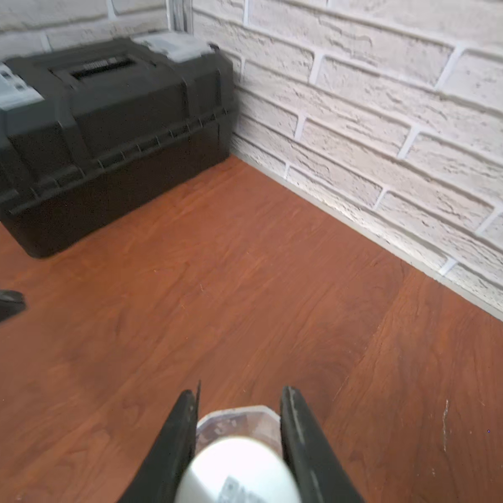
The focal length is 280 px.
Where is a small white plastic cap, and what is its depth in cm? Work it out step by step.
Location: (237, 472)
Endpoints: (186, 469), (289, 469)
Size in the image = 289 - 186 = 103 px
True size ≈ 2.5 cm
Distance = focal length · true size / size in the image = 280 · 2.5 / 103 = 6.8 cm
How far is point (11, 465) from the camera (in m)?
0.262
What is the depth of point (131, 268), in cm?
40.7
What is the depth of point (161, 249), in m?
0.433
